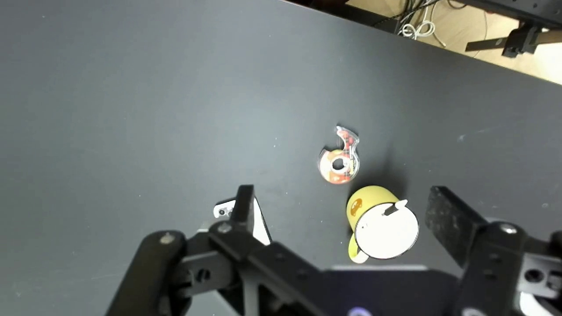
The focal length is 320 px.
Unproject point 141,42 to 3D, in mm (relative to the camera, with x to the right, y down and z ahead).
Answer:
(-206, -171, 471)

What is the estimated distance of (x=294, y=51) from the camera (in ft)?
1.589

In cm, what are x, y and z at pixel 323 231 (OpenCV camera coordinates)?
(7.4, 12.7, 57.3)

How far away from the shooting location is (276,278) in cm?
8.3

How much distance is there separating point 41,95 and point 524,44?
2.409ft

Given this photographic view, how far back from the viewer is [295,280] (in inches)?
3.26

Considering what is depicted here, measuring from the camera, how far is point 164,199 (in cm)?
54.4

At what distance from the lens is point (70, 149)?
0.513 meters

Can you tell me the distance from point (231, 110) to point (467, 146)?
394 millimetres

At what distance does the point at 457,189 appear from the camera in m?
0.559

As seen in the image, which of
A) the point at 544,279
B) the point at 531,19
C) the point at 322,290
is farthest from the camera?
the point at 531,19

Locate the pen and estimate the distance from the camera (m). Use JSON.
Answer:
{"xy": [390, 210], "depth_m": 0.467}

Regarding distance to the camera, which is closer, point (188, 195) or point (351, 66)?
point (351, 66)

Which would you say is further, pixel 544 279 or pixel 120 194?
pixel 120 194

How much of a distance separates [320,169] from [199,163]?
197 mm

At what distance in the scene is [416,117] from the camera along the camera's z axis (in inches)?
20.48

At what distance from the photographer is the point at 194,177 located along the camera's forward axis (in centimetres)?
53.5

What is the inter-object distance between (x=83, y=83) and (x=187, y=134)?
168 mm
